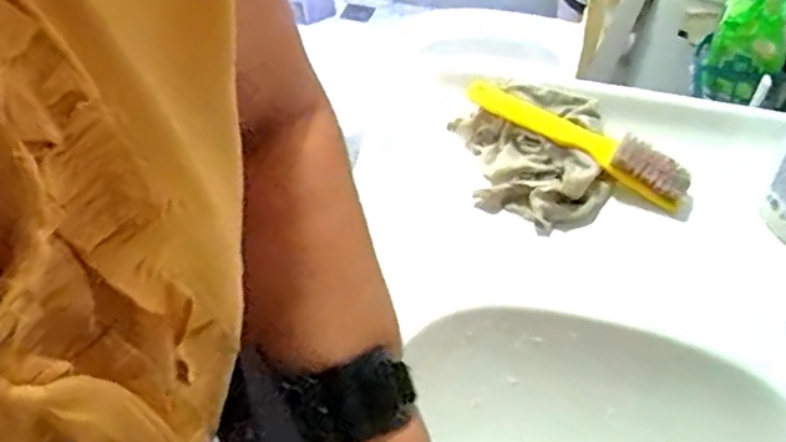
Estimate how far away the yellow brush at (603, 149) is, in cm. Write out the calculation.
Edge pixels: (476, 79), (685, 195)
True size parallel to the image plane ≈ 20.9 cm
Size in the image = sqrt((685 - 476)^2 + (195 - 79)^2) = 239 px
Focal length ≈ 710 px
Distance = focal length * true size / size in the image = 710 * 20.9 / 239 = 62.1 cm
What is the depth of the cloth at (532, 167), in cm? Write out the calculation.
Edge pixels: (447, 127), (602, 127)
True size parallel to the image plane ≈ 13.5 cm
Size in the image = 602 - 447 = 155 px
Distance = focal length * true size / size in the image = 710 * 13.5 / 155 = 61.8 cm
